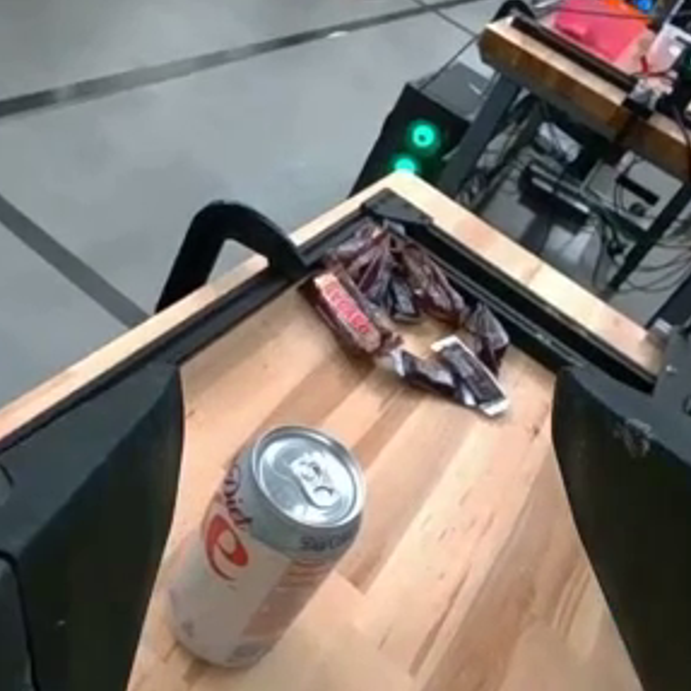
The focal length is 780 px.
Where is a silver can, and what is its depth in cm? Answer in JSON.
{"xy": [278, 533], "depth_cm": 32.7}
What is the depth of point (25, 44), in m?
2.66
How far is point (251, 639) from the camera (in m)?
0.37
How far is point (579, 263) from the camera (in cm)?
282.7
